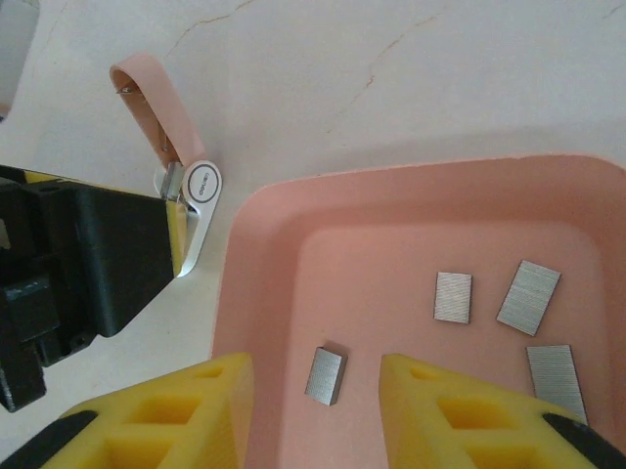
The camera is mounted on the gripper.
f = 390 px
- What's the distance from my viewpoint to point [427, 405]? (Unit: cm) Tell me briefly.
- 6.6cm or so.
- Please tell me the depth of the stapler at [157, 98] as seen from the camera. (Unit: cm) Tell me briefly.
- The stapler at [157, 98] sits about 18.2cm away.
- How far back from the lens is the salmon-pink tray at [264, 255]? (Unit: cm) Tell me briefly.
- Roughly 16.2cm from the viewpoint.
- How much distance separates the camera from point [231, 35]? (Unit: cm) Tell me briefly.
- I'd say 24.5cm.
- is point [52, 56] nearer to camera compared to point [336, 437]
Return a boolean.
- False
- Point [172, 225] is how far from the camera? (Unit: cm) Tell me briefly.
- 16.4cm, roughly.
- If I'm looking through this camera, how far away is point [605, 136]? (Unit: cm) Tell me briefly.
- Around 13.4cm.
